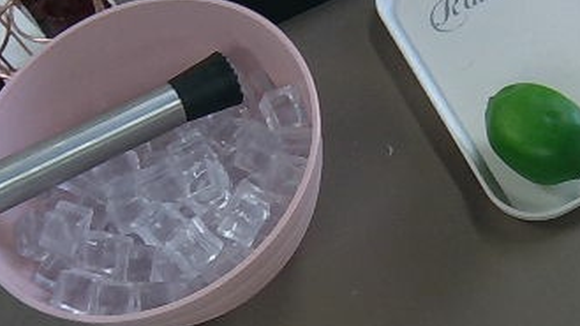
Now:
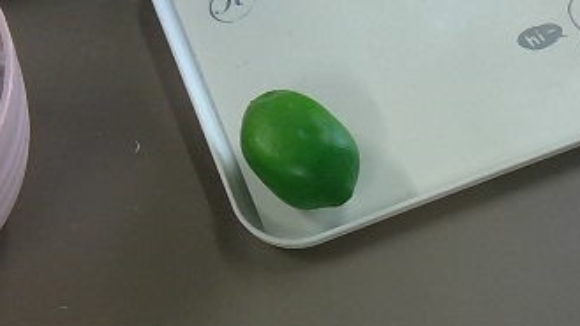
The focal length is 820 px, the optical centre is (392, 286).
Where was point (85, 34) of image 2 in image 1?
[327, 60]
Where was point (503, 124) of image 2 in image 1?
out of view
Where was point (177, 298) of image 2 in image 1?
[447, 275]
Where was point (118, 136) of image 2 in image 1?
[372, 143]
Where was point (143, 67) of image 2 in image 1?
[382, 81]
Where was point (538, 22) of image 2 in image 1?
out of view
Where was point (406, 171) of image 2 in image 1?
out of view
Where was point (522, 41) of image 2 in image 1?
out of view
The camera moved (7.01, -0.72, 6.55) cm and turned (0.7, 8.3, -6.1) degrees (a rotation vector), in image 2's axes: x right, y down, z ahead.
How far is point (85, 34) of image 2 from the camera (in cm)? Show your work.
In image 1: (327, 60)
Lens distortion: small
Corrected for the turn = (327, 60) rotated by (-0.7, -8.3, 6.1) degrees = (230, 54)
Disparity in x = 230 - 85 = 145 px
Pixels from centre = 230 - 392 = -162 px
Depth = (focal length * move right - pixels from centre * move ahead) / disparity = (820 * 7.01 - (-162) * 6.55) / 145 = (5748.2 - (-1061.1)) / 145 = 6809.3 / 145 = 47.0 cm
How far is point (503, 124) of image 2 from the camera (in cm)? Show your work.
In image 1: out of view, so can't triangulate
Estimated depth ≈ 44.4 cm
